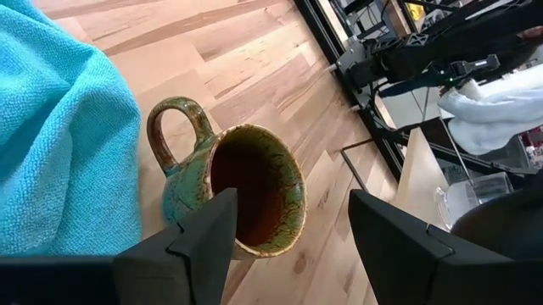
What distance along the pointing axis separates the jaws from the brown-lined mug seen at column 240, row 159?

Approx. 14.2 cm.

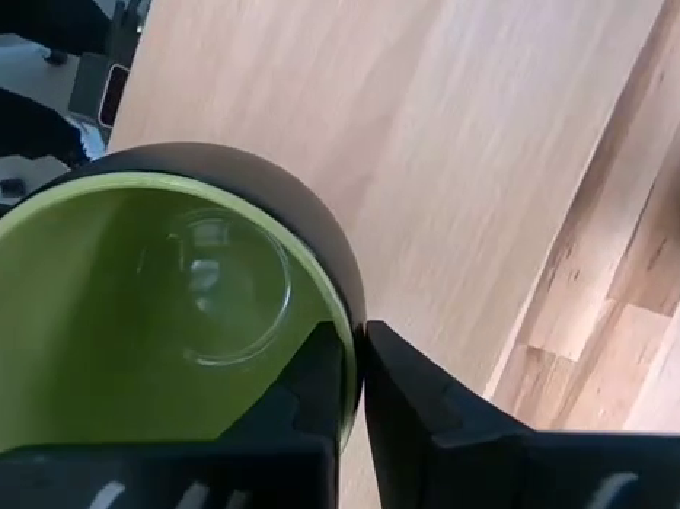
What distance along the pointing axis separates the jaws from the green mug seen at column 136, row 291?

Approx. 4.2 cm.

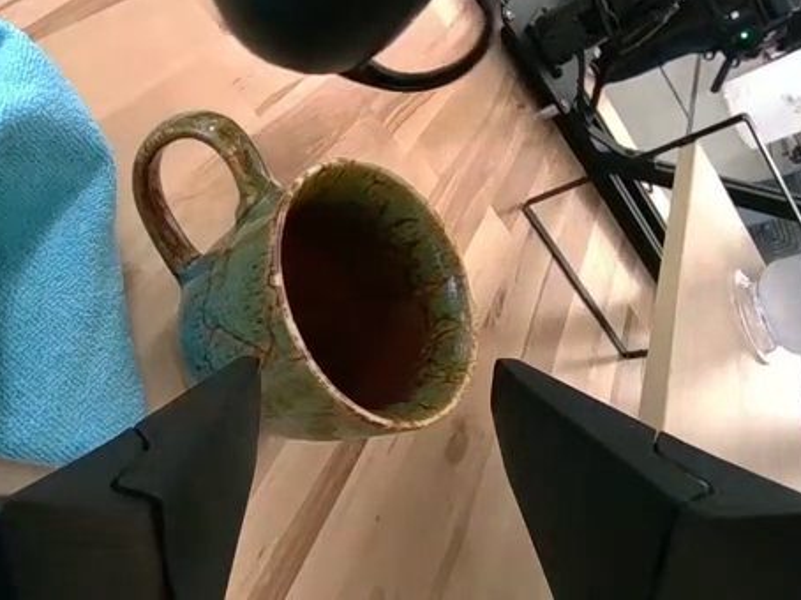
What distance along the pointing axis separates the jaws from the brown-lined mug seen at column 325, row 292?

Approx. 16.0 cm.

